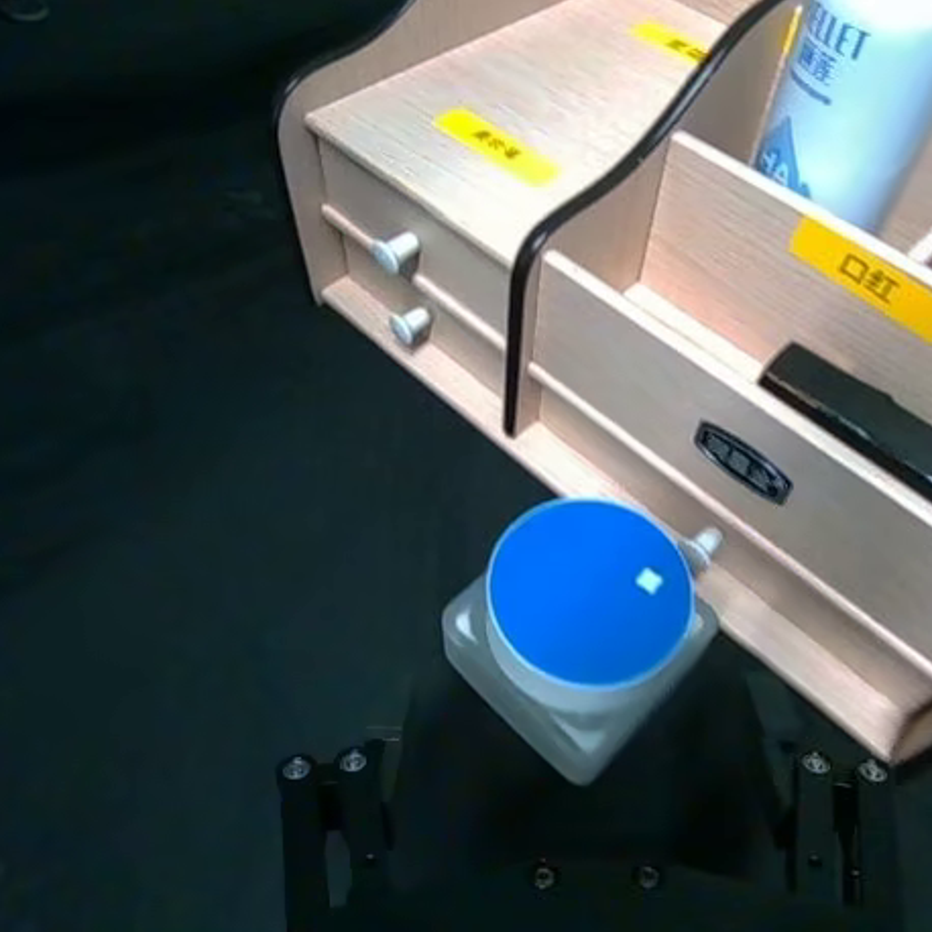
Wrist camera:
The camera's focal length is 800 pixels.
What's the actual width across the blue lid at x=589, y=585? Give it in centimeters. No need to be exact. 5 centimeters
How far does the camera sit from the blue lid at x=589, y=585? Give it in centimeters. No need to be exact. 21 centimeters
